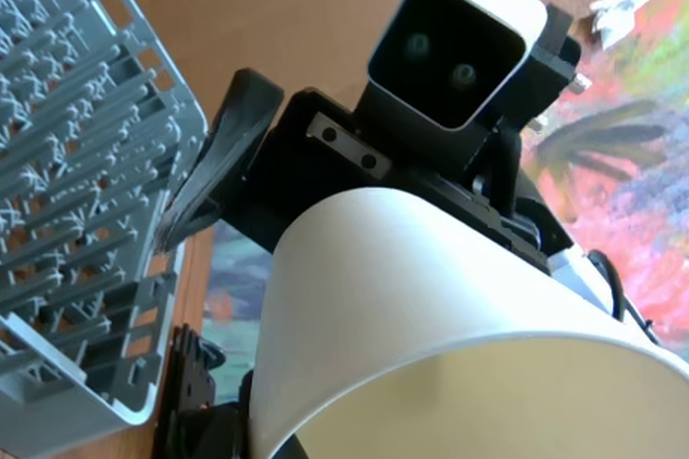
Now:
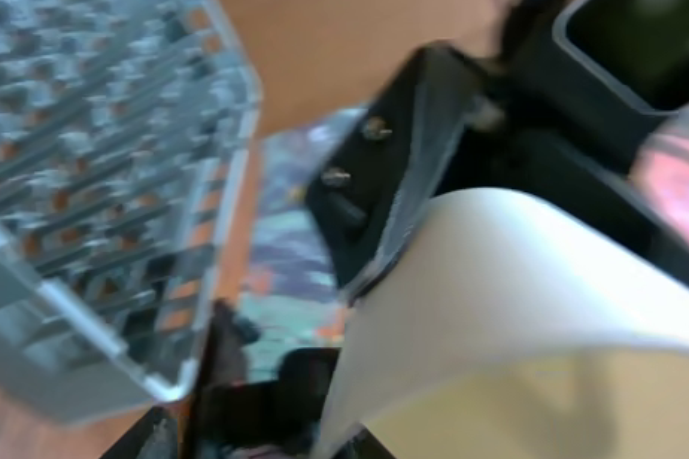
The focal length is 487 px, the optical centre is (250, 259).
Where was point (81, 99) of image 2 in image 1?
[38, 139]
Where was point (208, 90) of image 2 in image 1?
[163, 124]
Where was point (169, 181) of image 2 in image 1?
[128, 212]
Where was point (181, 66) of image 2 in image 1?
[136, 102]
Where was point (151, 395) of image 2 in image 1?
[118, 420]
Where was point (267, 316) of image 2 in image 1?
[232, 341]
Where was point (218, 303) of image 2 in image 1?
[181, 329]
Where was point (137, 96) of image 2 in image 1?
[92, 134]
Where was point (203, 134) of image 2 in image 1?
[161, 167]
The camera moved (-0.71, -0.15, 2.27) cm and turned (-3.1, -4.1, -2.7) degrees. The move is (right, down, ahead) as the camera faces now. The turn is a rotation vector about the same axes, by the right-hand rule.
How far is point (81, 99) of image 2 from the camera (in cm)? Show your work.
In image 1: (38, 139)
Lens distortion: small
With the camera's turn undone = (38, 139) rotated by (3.1, 4.1, 2.7) degrees = (82, 105)
Parallax in y = 105 - 99 = 6 px, too small to triangulate
Depth ~ 44.9 cm
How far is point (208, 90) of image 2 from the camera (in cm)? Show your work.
In image 1: (163, 124)
Lens distortion: small
With the camera's turn undone = (163, 124) rotated by (3.1, 4.1, 2.7) degrees = (205, 93)
Parallax in x = 205 - 208 = -3 px, too small to triangulate
Depth ~ 63.9 cm
